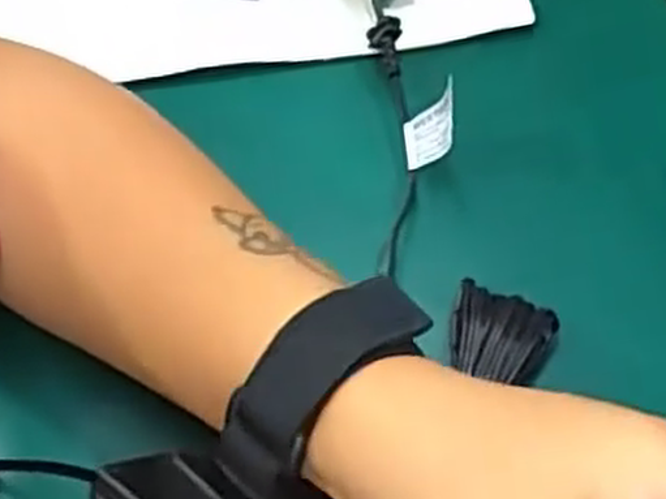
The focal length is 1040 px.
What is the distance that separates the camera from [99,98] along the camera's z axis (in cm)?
32.2

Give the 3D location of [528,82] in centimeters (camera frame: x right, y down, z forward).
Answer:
(7.6, -6.4, 40.1)

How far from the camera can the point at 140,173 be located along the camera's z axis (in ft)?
0.993

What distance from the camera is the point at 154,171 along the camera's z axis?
303 mm

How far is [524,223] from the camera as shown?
0.377m

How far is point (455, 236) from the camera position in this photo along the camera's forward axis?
371mm

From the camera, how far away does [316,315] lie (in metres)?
0.261

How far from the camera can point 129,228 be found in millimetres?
289

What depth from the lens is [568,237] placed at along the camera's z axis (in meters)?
0.375

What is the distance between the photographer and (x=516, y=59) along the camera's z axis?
0.405 metres

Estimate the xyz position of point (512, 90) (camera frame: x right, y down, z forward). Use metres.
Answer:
(0.070, -0.061, 0.399)

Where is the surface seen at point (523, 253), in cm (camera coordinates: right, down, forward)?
(6.9, 0.2, 37.1)
